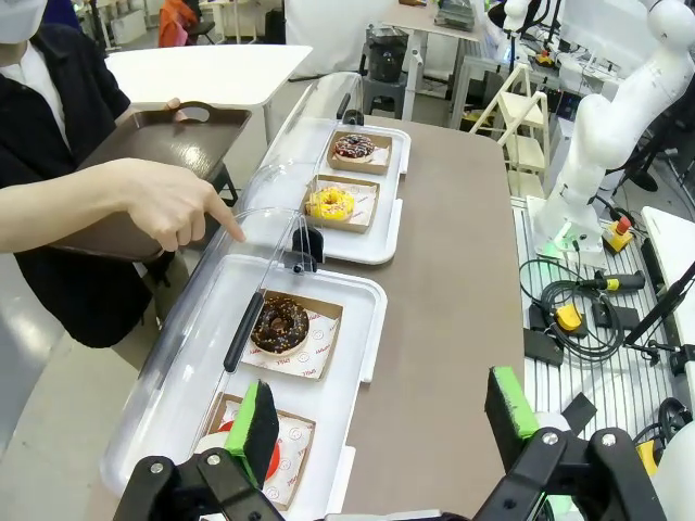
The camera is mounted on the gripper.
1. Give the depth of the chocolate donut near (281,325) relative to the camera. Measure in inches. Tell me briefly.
From where the picture was taken, the chocolate donut near (281,325) is about 23.1 inches away.
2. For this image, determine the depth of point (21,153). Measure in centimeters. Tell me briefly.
Relative to the camera, point (21,153) sits at a depth of 41.8 centimeters.
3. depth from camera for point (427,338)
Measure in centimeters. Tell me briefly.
The camera sees point (427,338) at a depth of 61.9 centimeters.
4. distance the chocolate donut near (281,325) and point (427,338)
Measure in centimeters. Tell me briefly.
The segment joining the chocolate donut near (281,325) and point (427,338) has a length of 23.2 centimeters.
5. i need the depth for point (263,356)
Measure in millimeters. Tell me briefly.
Seen from the camera, point (263,356) lies at a depth of 576 millimeters.
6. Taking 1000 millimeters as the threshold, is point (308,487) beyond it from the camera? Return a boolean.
False
